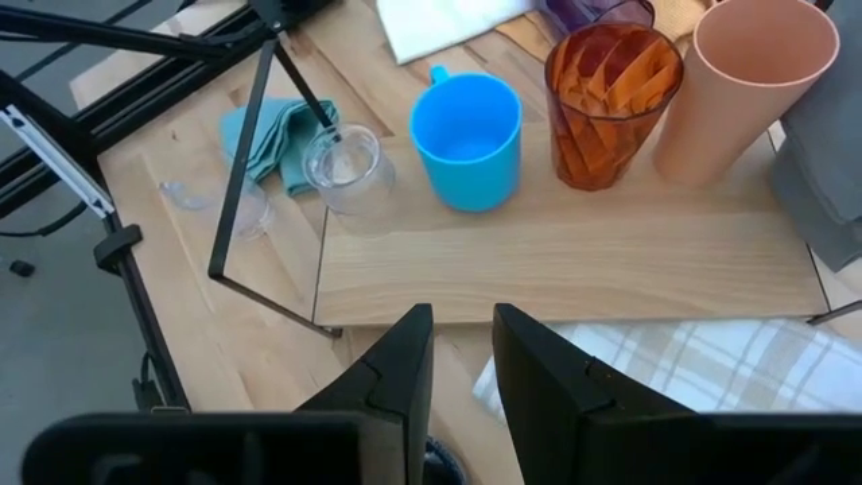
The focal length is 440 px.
**Question:** Which side of the image is free of the amber cup near [614, 65], left or right?
A) right
B) left
**Answer:** B) left

**Question:** If a tracker's offset is estimated x minus true x (rightward positive), and it put the estimate on the blue mug when the truth was the amber cup near [614, 65], is the offset negative or positive?
A) negative
B) positive
**Answer:** A) negative

**Question:** An instruction says 'move ___ from the blue mug to reach the tan cup near [764, 49]' in the camera's view. Which word would make it wrong, right or left?
A) left
B) right
**Answer:** A) left

**Question:** Which way should the camera pan to push the tan cup near [764, 49] out of the frame as quickly as possible: left or right?
A) left
B) right
**Answer:** A) left

